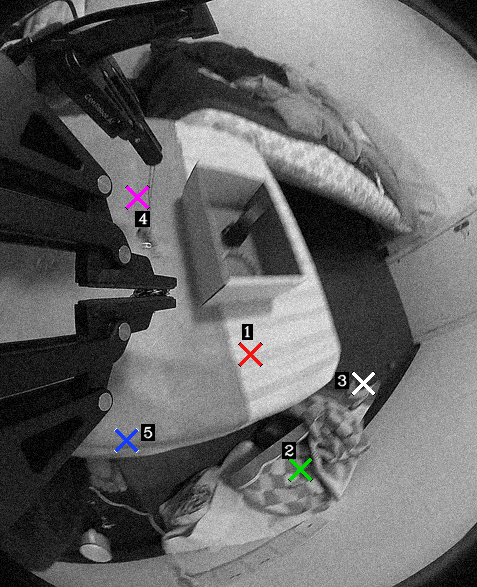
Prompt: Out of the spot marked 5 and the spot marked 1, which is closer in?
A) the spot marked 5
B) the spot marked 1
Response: A) the spot marked 5

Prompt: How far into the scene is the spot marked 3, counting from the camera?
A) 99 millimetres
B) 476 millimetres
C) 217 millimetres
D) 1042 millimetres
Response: D) 1042 millimetres

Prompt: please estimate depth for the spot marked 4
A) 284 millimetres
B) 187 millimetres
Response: A) 284 millimetres

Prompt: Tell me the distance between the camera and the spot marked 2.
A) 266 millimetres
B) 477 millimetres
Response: B) 477 millimetres

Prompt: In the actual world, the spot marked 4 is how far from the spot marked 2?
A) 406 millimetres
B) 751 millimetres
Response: B) 751 millimetres

